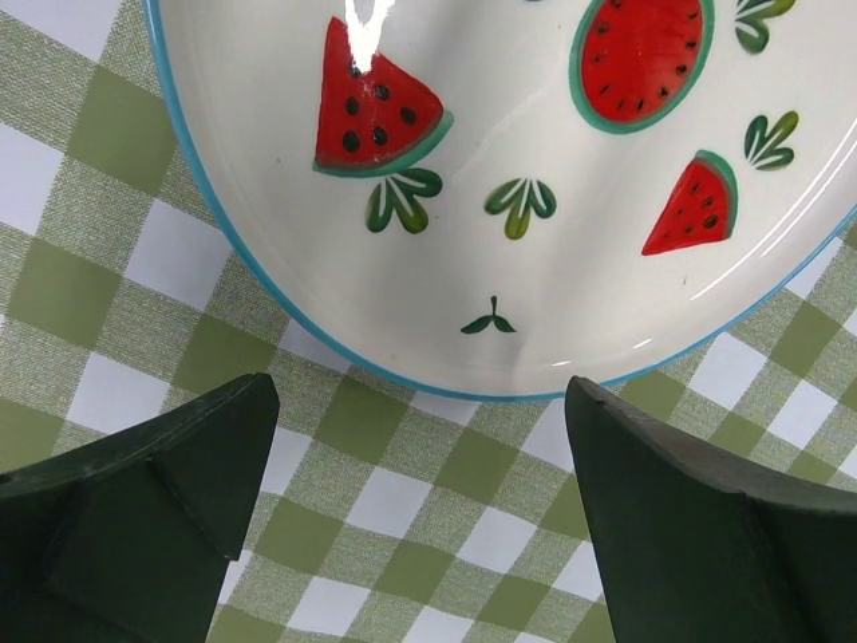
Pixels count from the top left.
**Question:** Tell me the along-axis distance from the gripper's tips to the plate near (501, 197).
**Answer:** 44 mm

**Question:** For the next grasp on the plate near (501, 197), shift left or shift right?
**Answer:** Right

